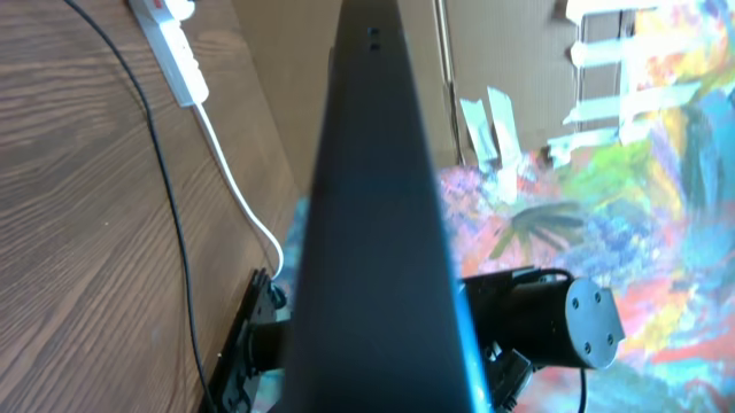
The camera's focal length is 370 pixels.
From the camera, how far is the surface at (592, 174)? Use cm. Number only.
104.2
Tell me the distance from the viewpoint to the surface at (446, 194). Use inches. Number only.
41.4
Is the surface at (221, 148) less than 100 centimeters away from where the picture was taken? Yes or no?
Yes.
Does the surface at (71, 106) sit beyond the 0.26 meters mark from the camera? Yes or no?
Yes.
